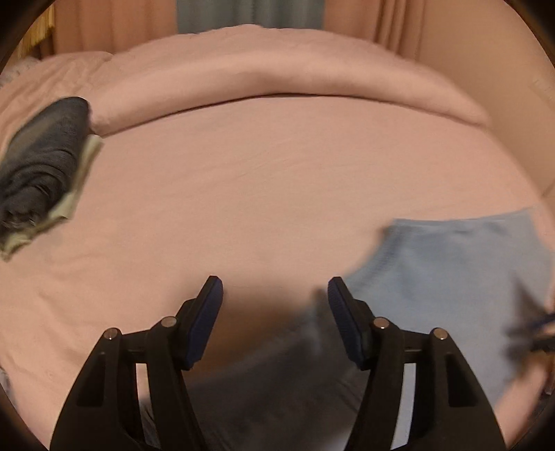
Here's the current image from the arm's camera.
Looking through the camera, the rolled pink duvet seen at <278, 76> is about 24 cm away.
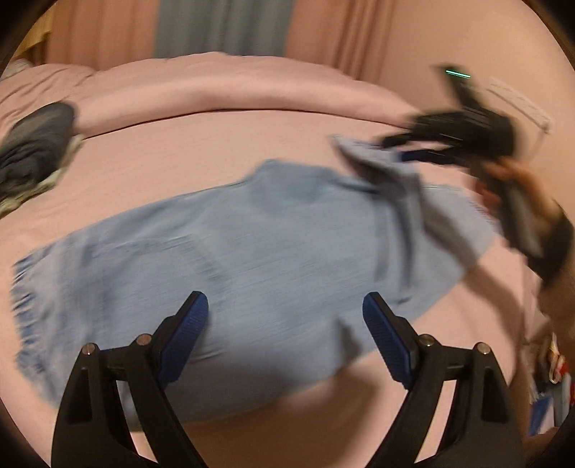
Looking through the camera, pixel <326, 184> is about 26 cm away.
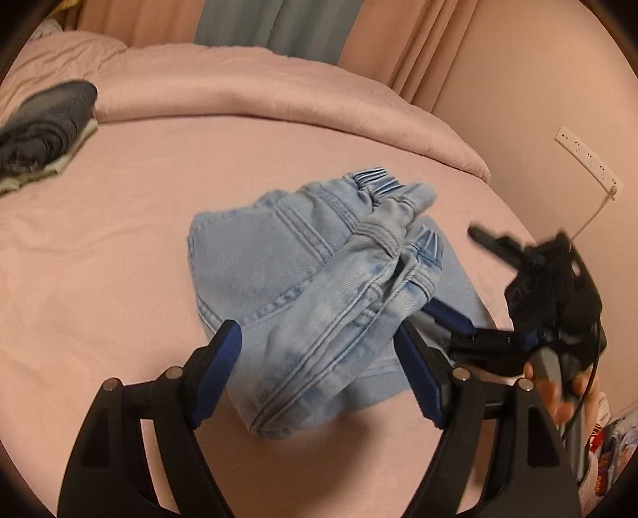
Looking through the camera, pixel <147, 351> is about 13 cm away.
